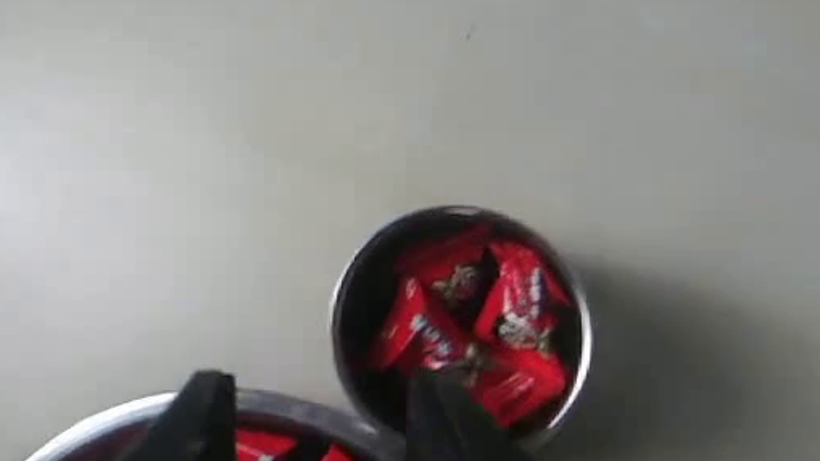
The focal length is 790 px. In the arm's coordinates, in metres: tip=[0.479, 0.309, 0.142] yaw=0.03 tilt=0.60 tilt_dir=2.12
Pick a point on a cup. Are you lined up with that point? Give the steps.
Cup: pixel (345, 297)
Spot straight below the gripper: (468, 378)
Offset right in the image ≈ -0.022 m
Offset up in the image ≈ 0.024 m
Image right, in the arm's axes = (cos(yaw), sin(yaw)) = (cos(0.03), sin(0.03)) = (1.000, 0.030)
Image up, in the arm's axes = (-sin(yaw), cos(yaw)) = (-0.030, 1.000)
Move = offset right · image right + offset up · image up = -0.022 · (1.000, 0.030) + 0.024 · (-0.030, 1.000) = (-0.023, 0.023) m
Target = tip + move = (0.479, 0.309) + (-0.023, 0.023) = (0.456, 0.332) m
Distance to move = √((-0.023)² + 0.023²) = 0.033 m
Lined up (within 0.02 m)? 0.033 ≥ 0.02, so no
